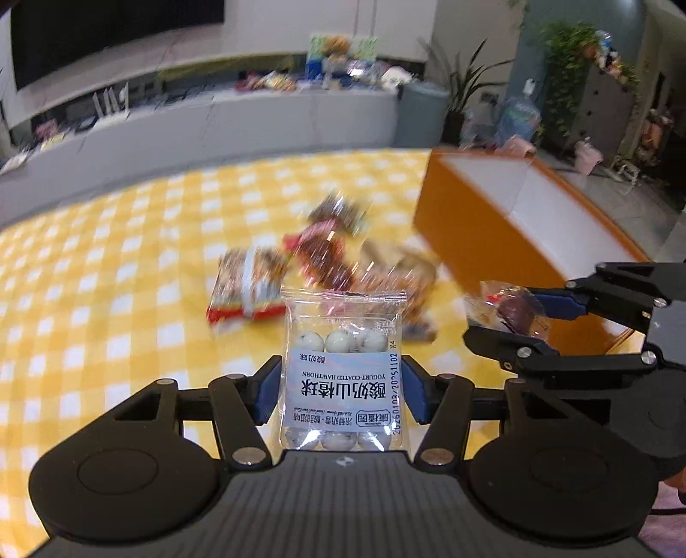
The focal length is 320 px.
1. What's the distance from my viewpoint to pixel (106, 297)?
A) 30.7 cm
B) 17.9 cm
A) 30.7 cm
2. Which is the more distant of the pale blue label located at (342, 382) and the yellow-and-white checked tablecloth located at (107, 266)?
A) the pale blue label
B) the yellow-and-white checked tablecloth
B) the yellow-and-white checked tablecloth
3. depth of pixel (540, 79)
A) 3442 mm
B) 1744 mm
B) 1744 mm
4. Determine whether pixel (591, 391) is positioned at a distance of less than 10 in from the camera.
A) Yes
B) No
A) Yes
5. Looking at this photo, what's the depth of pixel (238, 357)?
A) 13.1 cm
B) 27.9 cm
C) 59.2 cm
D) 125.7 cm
B) 27.9 cm
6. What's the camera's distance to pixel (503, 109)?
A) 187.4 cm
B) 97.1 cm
A) 187.4 cm
